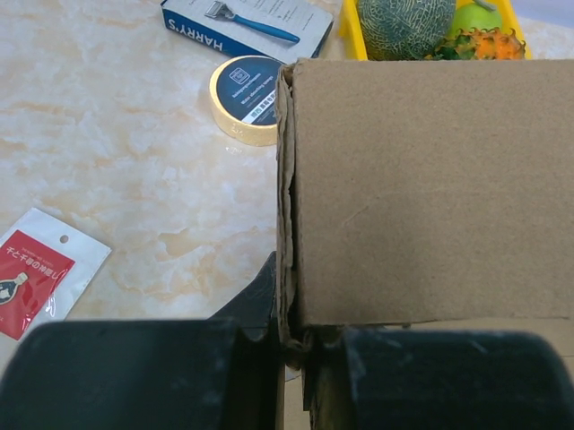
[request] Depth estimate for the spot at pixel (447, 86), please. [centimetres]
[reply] 7.9cm
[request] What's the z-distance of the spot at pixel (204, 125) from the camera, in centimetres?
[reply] 41.1cm
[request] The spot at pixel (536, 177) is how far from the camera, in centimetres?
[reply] 7.4cm
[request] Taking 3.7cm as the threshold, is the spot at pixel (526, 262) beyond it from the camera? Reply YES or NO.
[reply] YES
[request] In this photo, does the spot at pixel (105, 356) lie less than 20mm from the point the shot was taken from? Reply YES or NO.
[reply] NO
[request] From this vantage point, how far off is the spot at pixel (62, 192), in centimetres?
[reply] 35.7cm
